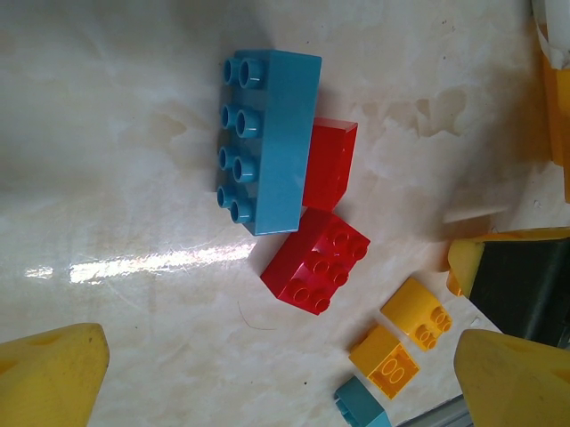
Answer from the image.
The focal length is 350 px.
### To avoid crossing, the arm entering from the image's right edge should take which object, the long blue lego @ (x=268, y=117) or the light blue lego @ (x=361, y=411)?
the light blue lego

### Along the camera's left-right direction, which way would the light blue lego @ (x=361, y=411) have to move to get farther from the long blue lego @ (x=268, y=117): left or right?
right

